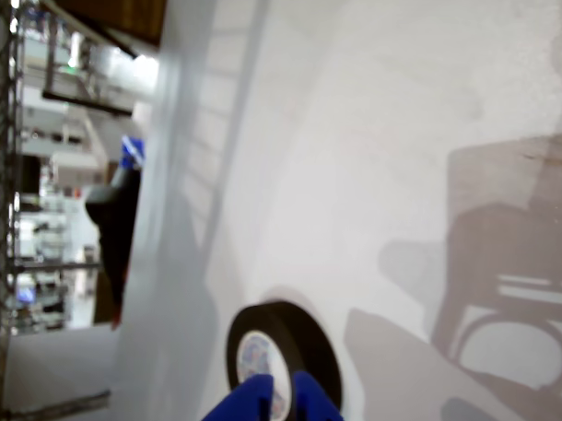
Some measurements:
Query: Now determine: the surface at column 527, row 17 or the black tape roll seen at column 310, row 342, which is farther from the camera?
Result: the black tape roll seen at column 310, row 342
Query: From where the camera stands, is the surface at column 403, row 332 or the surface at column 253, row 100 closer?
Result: the surface at column 403, row 332
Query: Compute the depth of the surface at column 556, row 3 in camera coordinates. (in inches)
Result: around 3.0 inches
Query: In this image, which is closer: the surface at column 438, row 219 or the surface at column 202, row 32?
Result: the surface at column 438, row 219
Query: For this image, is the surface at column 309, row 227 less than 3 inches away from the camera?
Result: no
